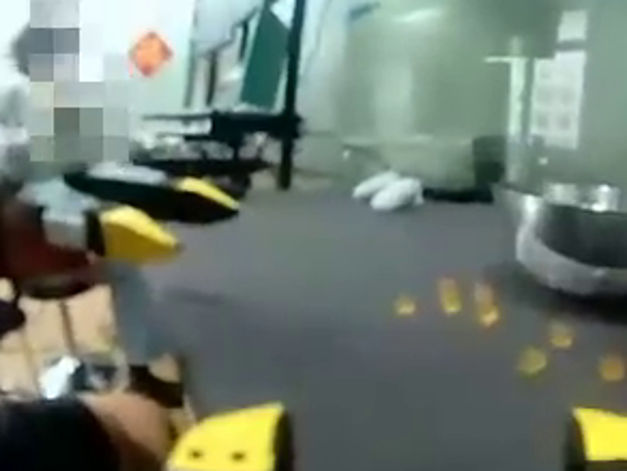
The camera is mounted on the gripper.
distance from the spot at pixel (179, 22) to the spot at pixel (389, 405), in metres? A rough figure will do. Roughly 3.26 m.
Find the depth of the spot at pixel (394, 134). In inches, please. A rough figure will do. 49 in from the camera.
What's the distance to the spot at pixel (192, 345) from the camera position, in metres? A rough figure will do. 0.27 m from the camera.
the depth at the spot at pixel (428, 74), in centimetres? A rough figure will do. 109 cm or so.
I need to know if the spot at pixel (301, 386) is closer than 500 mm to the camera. Yes
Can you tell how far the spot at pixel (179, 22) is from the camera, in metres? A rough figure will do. About 2.87 m.
